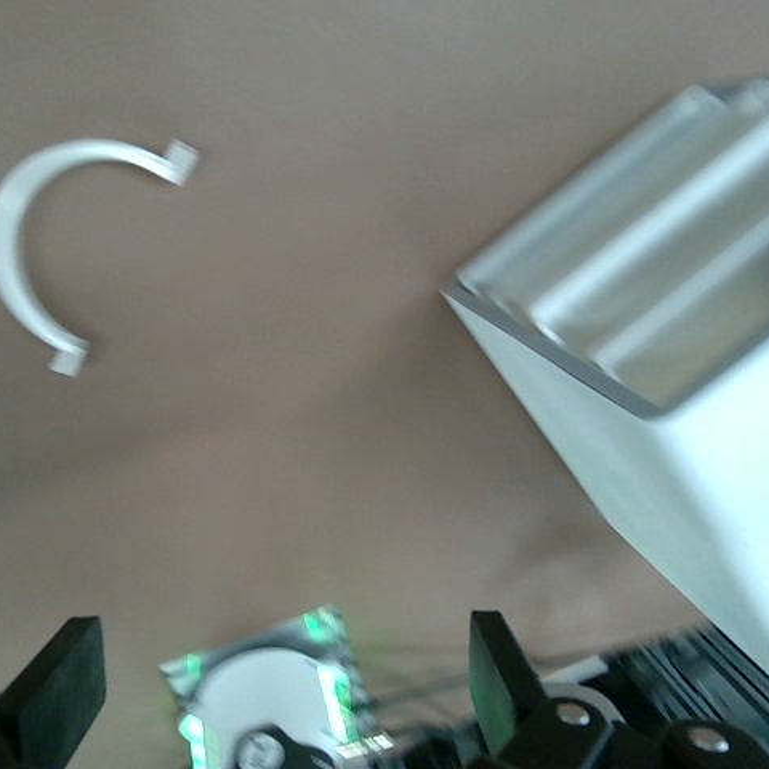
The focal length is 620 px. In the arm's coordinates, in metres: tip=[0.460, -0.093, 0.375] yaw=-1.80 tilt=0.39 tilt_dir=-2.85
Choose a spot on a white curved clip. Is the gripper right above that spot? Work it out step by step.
White curved clip: at (26, 180)
Spot straight below the gripper: (218, 280)
Error right in the image ≈ -0.129 m
Error up in the image ≈ 0.085 m
Image right, in the arm's axes = (cos(yaw), sin(yaw)) = (cos(-1.80), sin(-1.80)) = (-0.227, -0.974)
Image up, in the arm's axes = (-sin(yaw), cos(yaw)) = (0.974, -0.227)
Move = error right × image right + error up × image up = -0.129 × (-0.227, -0.974) + 0.085 × (0.974, -0.227) = (0.112, 0.106) m
New position = tip + move = (0.460, -0.093) + (0.112, 0.106) = (0.572, 0.013) m
Distance to move = √(0.112² + 0.106²) = 0.154 m
Lined up (within 0.02 m)? 0.154 ≥ 0.02, so no
